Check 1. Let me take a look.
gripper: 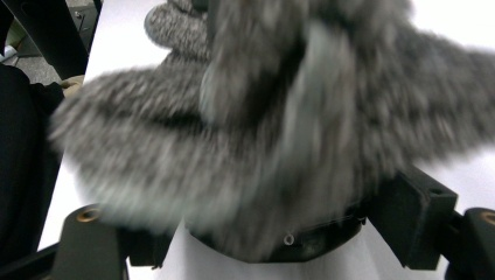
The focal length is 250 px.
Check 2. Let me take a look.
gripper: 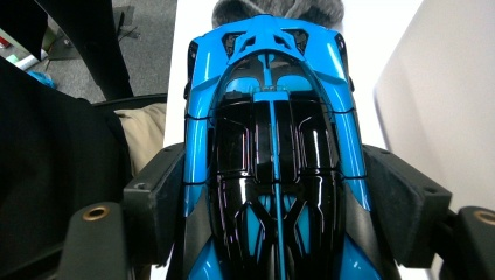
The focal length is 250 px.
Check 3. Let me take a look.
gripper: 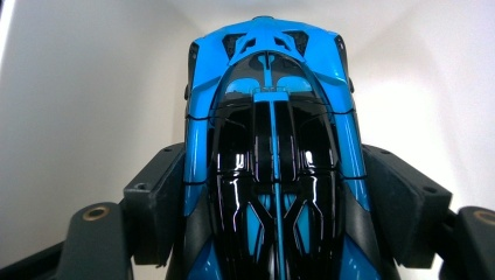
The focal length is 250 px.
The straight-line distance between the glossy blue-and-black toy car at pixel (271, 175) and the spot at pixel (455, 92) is eight inches.
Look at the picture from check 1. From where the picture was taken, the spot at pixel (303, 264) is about four inches away.
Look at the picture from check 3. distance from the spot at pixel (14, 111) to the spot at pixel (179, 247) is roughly two inches
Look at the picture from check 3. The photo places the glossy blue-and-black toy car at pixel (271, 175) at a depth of three inches.
